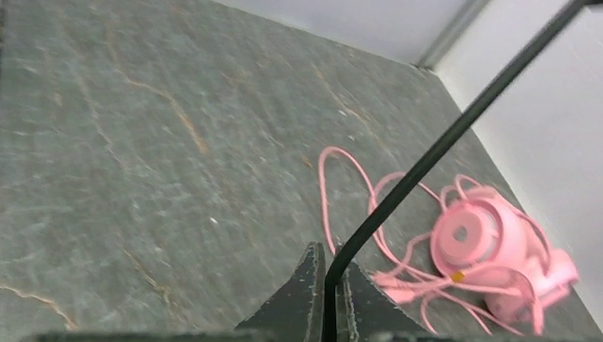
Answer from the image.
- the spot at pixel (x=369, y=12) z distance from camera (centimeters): 83.1
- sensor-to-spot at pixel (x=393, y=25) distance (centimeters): 86.3
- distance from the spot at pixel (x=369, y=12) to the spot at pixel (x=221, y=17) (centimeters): 31.7
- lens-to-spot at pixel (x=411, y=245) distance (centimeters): 49.1
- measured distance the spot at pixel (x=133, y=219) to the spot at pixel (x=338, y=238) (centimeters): 19.8
